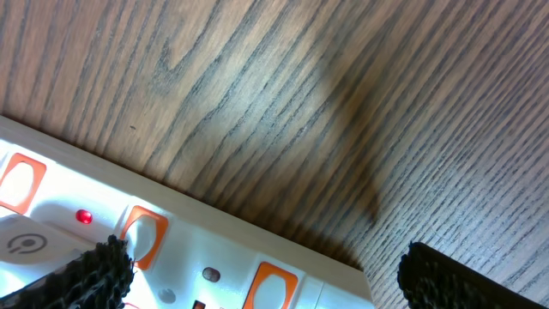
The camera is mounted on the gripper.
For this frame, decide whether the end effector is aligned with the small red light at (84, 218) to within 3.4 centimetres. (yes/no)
No
